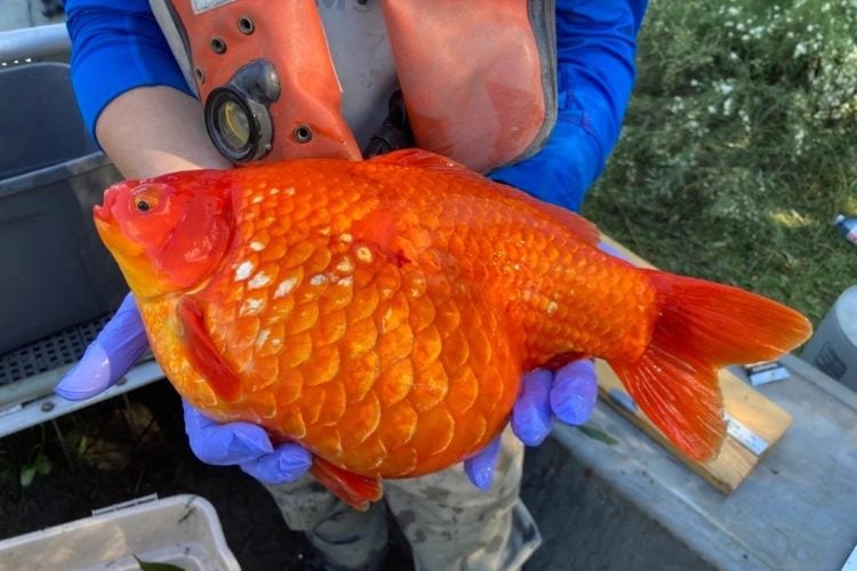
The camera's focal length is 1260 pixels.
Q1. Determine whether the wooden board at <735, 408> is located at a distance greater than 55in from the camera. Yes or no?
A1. No.

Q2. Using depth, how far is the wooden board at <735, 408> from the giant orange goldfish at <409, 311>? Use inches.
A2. 17.2in.

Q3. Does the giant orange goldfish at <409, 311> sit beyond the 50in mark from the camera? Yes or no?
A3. No.

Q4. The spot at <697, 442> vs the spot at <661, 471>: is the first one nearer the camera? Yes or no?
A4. Yes.

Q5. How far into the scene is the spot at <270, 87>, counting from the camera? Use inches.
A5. 28.2in.

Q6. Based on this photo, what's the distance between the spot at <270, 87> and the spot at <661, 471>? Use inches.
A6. 17.4in.

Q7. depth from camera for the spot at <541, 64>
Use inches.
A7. 31.7in.

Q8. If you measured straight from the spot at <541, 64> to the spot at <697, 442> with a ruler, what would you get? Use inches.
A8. 10.3in.

